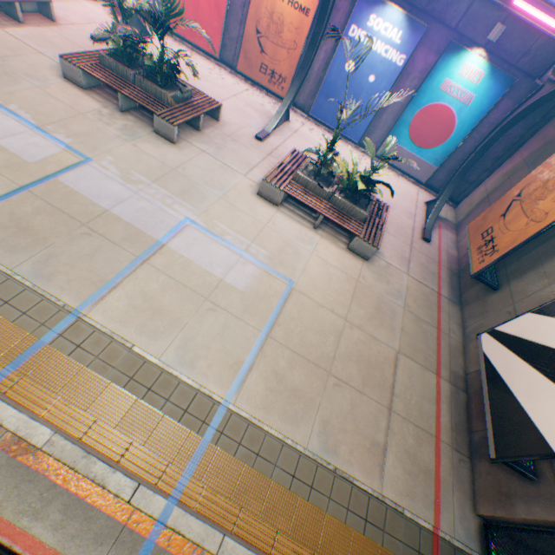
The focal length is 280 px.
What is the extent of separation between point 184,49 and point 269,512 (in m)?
17.0

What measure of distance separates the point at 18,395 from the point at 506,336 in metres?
8.48

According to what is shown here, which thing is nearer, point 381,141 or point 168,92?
point 168,92

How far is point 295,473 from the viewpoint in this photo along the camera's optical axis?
181 inches

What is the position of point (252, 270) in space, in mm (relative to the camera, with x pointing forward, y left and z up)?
(6695, 596, 157)

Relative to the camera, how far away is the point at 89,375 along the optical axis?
4.38 metres

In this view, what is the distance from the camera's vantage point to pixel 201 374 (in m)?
4.95

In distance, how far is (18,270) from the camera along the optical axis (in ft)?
16.0

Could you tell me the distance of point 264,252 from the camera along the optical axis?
718 centimetres

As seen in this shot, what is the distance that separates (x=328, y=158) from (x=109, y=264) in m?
6.32

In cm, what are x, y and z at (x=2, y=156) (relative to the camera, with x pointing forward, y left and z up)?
(610, 605, 266)

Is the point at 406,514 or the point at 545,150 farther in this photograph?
the point at 545,150

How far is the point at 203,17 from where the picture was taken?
1196 cm

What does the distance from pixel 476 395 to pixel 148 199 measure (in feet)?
30.1

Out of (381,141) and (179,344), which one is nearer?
(179,344)

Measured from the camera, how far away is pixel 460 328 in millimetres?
8172

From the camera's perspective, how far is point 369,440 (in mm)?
5312

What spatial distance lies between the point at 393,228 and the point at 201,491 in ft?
30.9

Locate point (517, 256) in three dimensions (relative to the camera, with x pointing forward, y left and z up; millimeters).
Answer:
(7773, -6717, 595)

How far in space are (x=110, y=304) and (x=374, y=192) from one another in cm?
714

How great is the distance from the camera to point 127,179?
22.9 feet

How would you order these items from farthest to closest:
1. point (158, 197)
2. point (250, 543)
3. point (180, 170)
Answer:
1. point (180, 170)
2. point (158, 197)
3. point (250, 543)

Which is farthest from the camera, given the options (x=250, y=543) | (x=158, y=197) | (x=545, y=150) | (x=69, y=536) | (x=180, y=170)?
(x=545, y=150)
